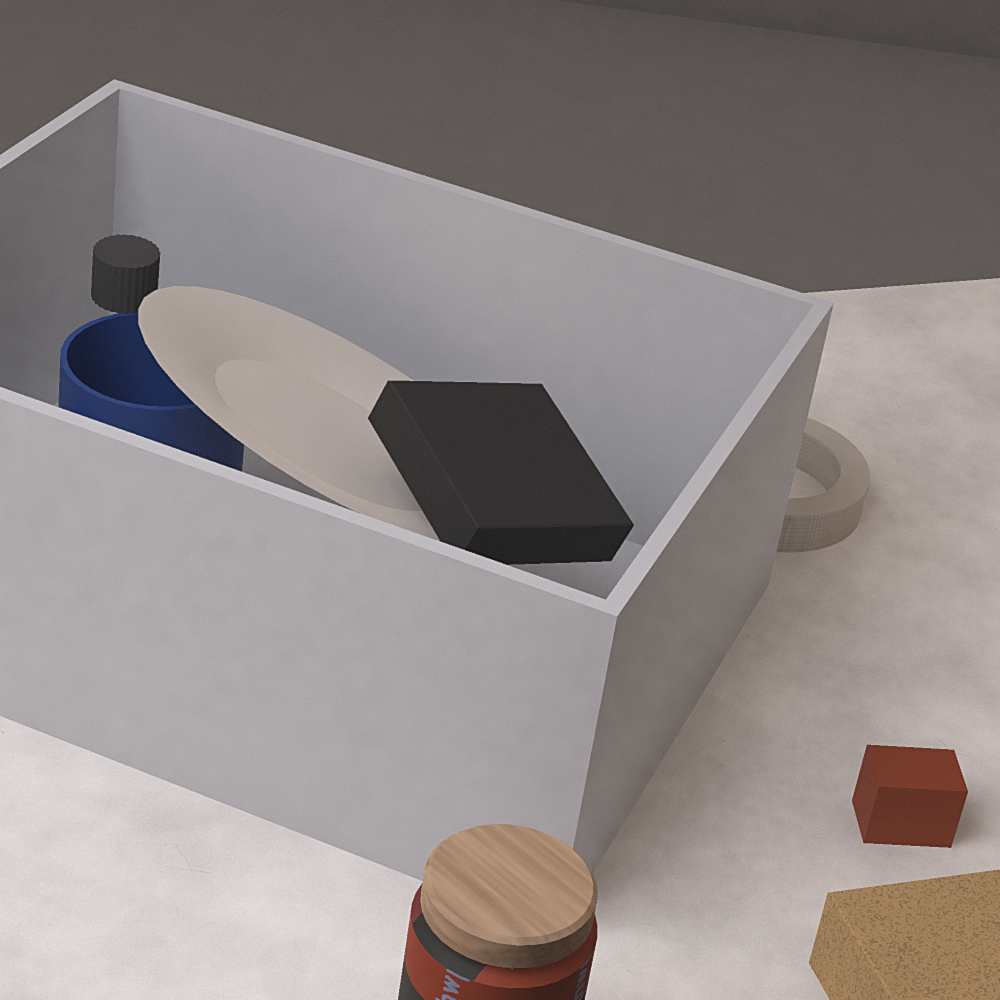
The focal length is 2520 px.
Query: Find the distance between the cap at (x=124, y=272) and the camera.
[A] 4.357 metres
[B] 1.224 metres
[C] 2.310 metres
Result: B
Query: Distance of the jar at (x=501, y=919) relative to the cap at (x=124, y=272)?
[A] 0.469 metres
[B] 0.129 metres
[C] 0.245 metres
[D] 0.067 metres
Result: A
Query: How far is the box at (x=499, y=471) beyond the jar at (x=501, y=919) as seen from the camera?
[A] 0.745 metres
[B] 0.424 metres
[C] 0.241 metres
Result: C
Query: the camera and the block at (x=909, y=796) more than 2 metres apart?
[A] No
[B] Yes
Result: A
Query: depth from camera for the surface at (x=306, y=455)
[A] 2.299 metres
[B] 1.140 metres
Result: B
